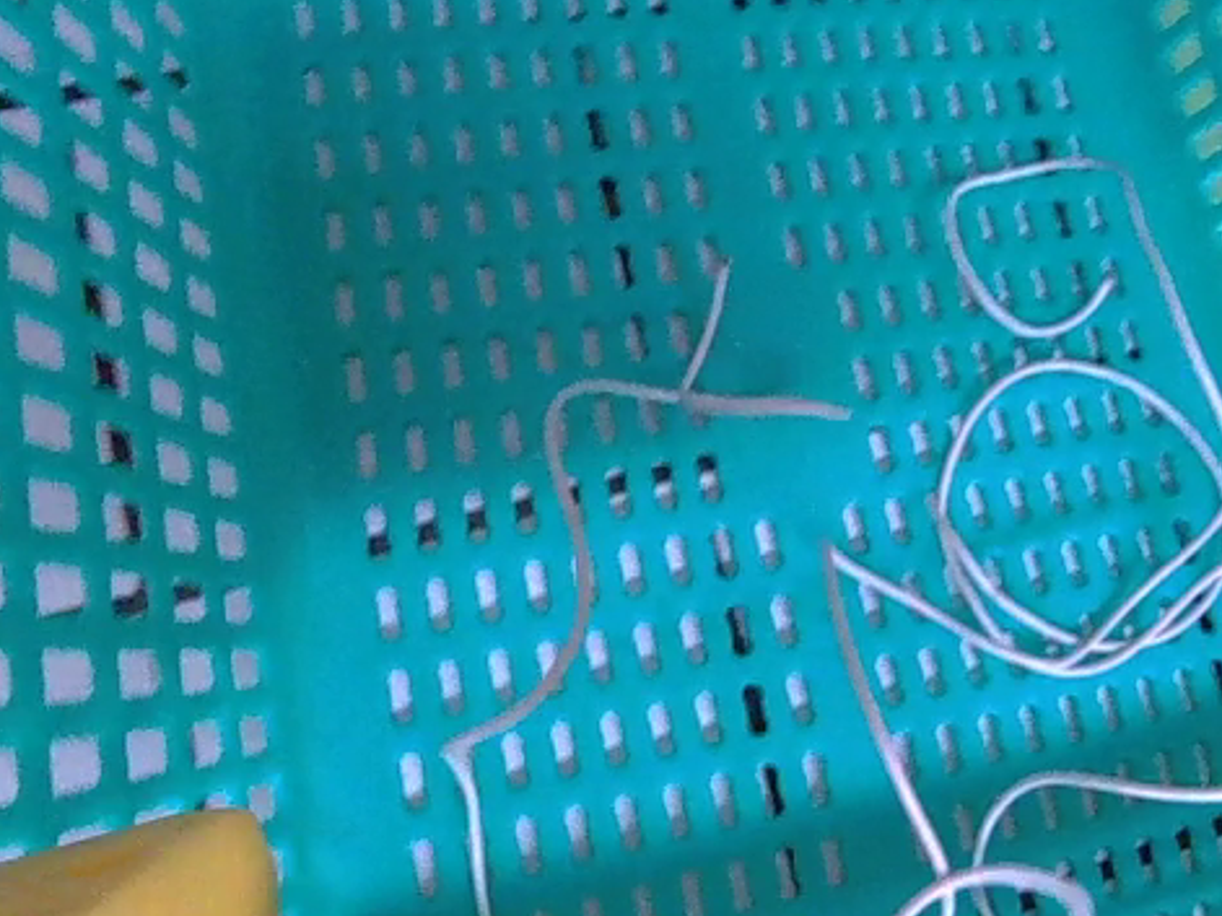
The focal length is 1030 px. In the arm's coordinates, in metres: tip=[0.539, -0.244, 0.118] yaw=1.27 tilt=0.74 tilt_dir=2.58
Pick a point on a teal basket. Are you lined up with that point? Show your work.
Teal basket: pixel (330, 159)
Where the gripper would land if it went straight down: (649, 808)
Offset right in the picture ≈ -0.066 m
Offset up in the picture ≈ 0.121 m
Picture right, in the arm's axes = (cos(yaw), sin(yaw)) = (cos(1.27), sin(1.27)) = (0.296, 0.955)
Picture up, in the arm's axes = (-sin(yaw), cos(yaw)) = (-0.955, 0.296)
Move = offset right · picture right + offset up · picture up = -0.066 · (0.296, 0.955) + 0.121 · (-0.955, 0.296) = (-0.135, -0.027) m
New position = tip + move = (0.539, -0.244) + (-0.135, -0.027) = (0.404, -0.271) m
Distance to move = √((-0.135)² + (-0.027)²) = 0.138 m
Lined up (within 0.02 m)? 0.138 ≥ 0.02, so no
